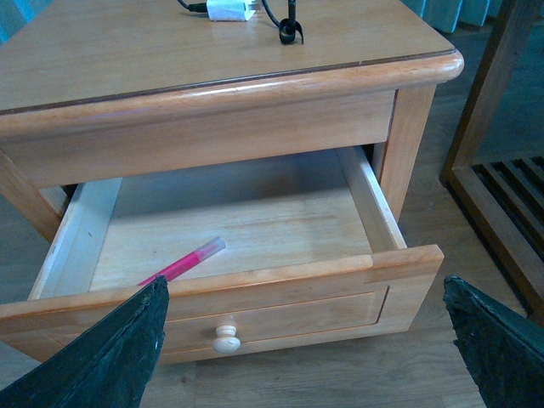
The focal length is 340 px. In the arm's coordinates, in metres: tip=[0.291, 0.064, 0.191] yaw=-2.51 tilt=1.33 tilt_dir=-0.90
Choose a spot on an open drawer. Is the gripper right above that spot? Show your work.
Open drawer: pixel (323, 306)
Where the gripper would land: (307, 348)
Error right in the picture ~ 0.013 m
Error up in the picture ~ 0.099 m
Picture right, in the arm's axes = (cos(yaw), sin(yaw)) = (cos(-2.51), sin(-2.51)) = (-0.807, -0.590)
Picture up, in the arm's axes = (-sin(yaw), cos(yaw)) = (0.590, -0.807)
Move = error right * picture right + error up * picture up = 0.013 * (-0.807, -0.590) + 0.099 * (0.590, -0.807) = (0.048, -0.088) m
Target = tip + move = (0.291, 0.064) + (0.048, -0.088) = (0.339, -0.024) m
Distance to move = sqrt(0.048**2 + (-0.088)**2) = 0.100 m
Lined up (within 0.02 m)? 0.100 >= 0.02, so no
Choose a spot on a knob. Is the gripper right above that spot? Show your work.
Knob: pixel (226, 342)
Where the gripper would land: (307, 348)
Error right in the picture ~ -0.074 m
Error up in the picture ~ 0.073 m
Picture right, in the arm's axes = (cos(yaw), sin(yaw)) = (cos(-2.51), sin(-2.51)) = (-0.807, -0.590)
Picture up, in the arm's axes = (-sin(yaw), cos(yaw)) = (0.590, -0.807)
Move = error right * picture right + error up * picture up = -0.074 * (-0.807, -0.590) + 0.073 * (0.590, -0.807) = (0.103, -0.015) m
Target = tip + move = (0.291, 0.064) + (0.103, -0.015) = (0.394, 0.049) m
Distance to move = sqrt(0.103**2 + (-0.015)**2) = 0.104 m
Lined up (within 0.02 m)? 0.104 >= 0.02, so no
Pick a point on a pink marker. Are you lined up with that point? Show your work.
Pink marker: pixel (183, 261)
Where the gripper would land: (307, 348)
Error right in the picture ~ -0.142 m
Error up in the picture ~ 0.182 m
Picture right, in the arm's axes = (cos(yaw), sin(yaw)) = (cos(-2.51), sin(-2.51)) = (-0.807, -0.590)
Picture up, in the arm's axes = (-sin(yaw), cos(yaw)) = (0.590, -0.807)
Move = error right * picture right + error up * picture up = -0.142 * (-0.807, -0.590) + 0.182 * (0.590, -0.807) = (0.222, -0.063) m
Target = tip + move = (0.291, 0.064) + (0.222, -0.063) = (0.513, 0.001) m
Distance to move = sqrt(0.222**2 + (-0.063)**2) = 0.231 m
Lined up (within 0.02 m)? 0.231 >= 0.02, so no
